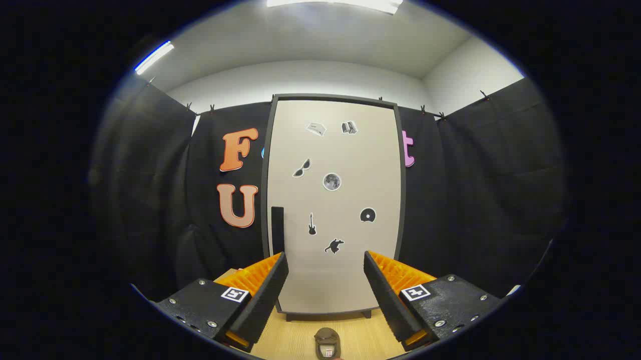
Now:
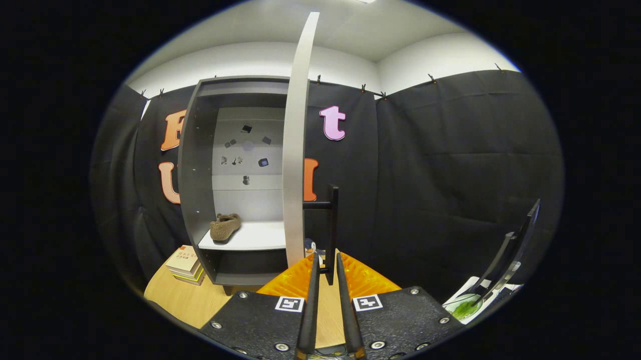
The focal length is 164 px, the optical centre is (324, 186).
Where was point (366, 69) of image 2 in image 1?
[415, 88]
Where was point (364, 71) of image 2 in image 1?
[414, 90]
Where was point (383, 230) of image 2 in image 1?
[446, 256]
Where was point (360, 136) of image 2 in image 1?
[427, 161]
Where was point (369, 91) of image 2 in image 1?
[429, 112]
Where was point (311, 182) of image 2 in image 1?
hidden
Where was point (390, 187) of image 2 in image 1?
[457, 213]
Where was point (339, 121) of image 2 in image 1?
[408, 146]
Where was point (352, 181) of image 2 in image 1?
[423, 207]
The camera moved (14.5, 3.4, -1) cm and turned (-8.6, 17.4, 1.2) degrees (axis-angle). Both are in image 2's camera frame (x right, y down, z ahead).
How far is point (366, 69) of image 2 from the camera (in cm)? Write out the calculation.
In image 1: (415, 88)
Lens distortion: too large to triangulate
Depth by eye ≈ 142.6 cm
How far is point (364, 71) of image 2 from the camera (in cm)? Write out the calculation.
In image 1: (414, 90)
Lens distortion: too large to triangulate
Depth by eye ≈ 141.7 cm
